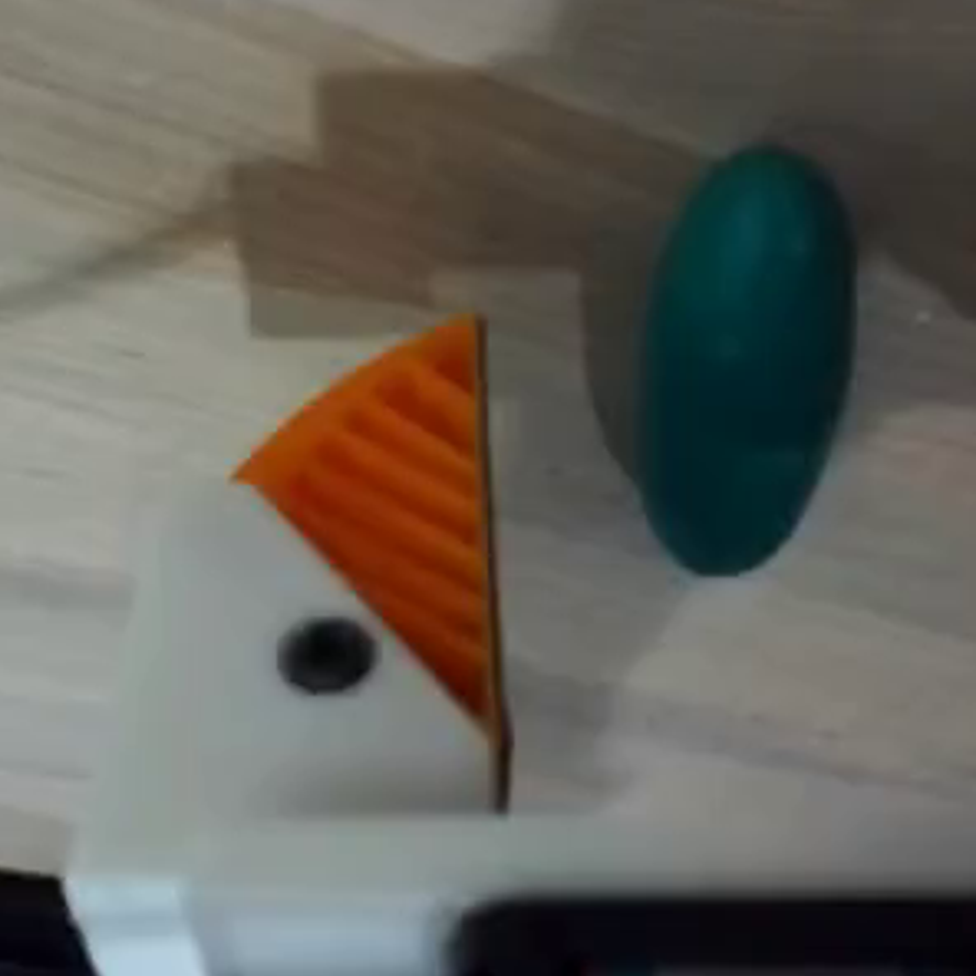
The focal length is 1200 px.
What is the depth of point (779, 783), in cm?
26.6
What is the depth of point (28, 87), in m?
0.176
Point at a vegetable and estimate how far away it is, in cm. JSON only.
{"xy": [743, 364], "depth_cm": 17.1}
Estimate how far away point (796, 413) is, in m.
0.175
